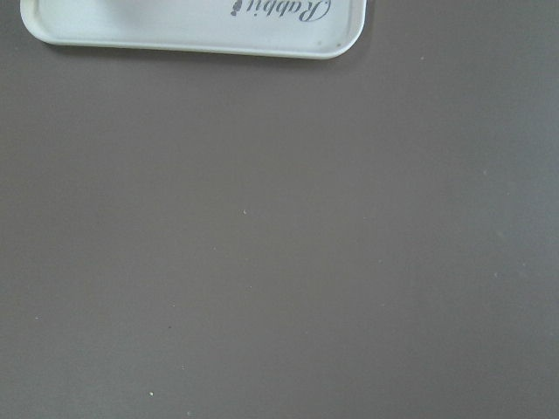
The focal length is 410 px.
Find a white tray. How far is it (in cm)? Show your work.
Position in the image: (192, 25)
Edges: (28, 29), (362, 29)
Size in pixels = 362 - 28 = 334 px
Actual size ≈ 30.2 cm
Distance from the camera = focal length × actual size / size in pixels = 410 × 30.2 / 334 = 37.1 cm
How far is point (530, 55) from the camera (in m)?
0.350
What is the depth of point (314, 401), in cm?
35.2
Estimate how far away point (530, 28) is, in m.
0.350
